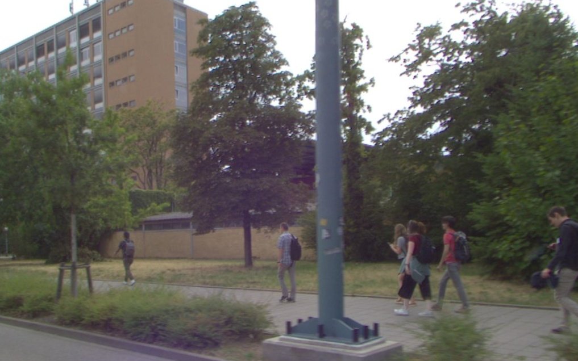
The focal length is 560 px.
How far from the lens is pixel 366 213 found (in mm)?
30084

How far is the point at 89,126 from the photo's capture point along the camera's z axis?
11.0 m

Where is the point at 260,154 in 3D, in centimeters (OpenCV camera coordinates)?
(-126, -102, 2364)

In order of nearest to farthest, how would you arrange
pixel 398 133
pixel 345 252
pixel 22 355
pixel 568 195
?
pixel 345 252 < pixel 22 355 < pixel 568 195 < pixel 398 133

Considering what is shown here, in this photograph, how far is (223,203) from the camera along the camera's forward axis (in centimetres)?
2663

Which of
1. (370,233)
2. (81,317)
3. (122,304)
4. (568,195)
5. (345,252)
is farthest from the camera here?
(370,233)

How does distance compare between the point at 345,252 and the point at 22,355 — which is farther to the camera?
the point at 22,355

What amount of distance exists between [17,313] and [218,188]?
12230 mm

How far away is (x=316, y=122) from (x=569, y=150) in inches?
349

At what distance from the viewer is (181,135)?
23.8m

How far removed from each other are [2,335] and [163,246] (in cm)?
3232

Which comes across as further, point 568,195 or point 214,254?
point 214,254

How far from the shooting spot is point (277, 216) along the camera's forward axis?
23380mm

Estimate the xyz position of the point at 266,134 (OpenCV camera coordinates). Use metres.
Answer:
(-0.96, -1.72, 22.52)

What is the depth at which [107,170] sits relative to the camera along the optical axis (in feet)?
37.5

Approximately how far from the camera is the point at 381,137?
27551mm

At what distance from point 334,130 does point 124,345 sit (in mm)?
4481

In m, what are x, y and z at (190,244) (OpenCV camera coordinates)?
(-7.15, 4.39, 39.68)

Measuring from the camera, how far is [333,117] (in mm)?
7110

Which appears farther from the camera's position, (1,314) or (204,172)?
(204,172)

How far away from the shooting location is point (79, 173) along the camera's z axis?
11488 mm

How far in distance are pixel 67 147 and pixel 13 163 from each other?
26559mm

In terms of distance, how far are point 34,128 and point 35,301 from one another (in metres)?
3.55
